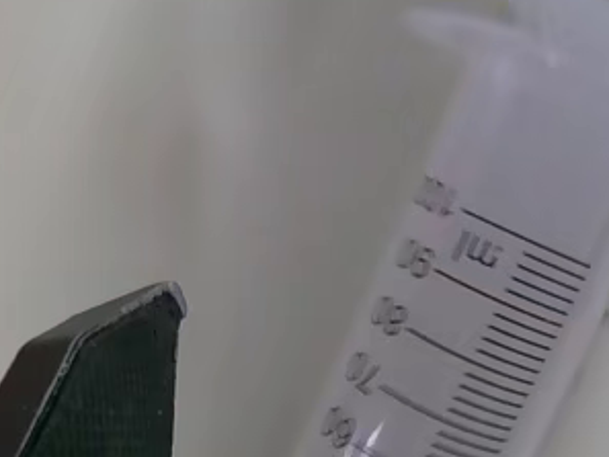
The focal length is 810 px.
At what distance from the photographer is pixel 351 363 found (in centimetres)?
12.6

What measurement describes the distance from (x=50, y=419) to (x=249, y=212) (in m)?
0.085

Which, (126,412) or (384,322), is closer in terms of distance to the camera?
(126,412)

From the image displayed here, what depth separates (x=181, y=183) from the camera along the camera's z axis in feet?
0.512

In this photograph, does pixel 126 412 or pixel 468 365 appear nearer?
pixel 126 412

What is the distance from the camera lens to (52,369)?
2.96 inches

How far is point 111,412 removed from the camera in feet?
0.266

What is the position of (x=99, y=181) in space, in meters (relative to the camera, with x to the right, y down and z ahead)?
(-0.039, -0.009, 0.160)

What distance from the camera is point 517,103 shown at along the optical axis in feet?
0.383

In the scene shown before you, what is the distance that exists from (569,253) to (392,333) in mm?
29

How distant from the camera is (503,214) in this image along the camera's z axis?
11.6 centimetres

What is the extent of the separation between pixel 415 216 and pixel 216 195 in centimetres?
4.8

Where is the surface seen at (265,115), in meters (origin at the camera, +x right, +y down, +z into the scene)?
(-0.007, -0.021, 0.152)

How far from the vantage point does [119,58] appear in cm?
15.7

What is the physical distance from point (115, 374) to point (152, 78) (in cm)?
8.5

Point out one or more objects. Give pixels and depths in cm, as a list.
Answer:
- barrel (501, 355): 11.9 cm

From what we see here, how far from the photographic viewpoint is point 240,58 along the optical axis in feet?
0.499
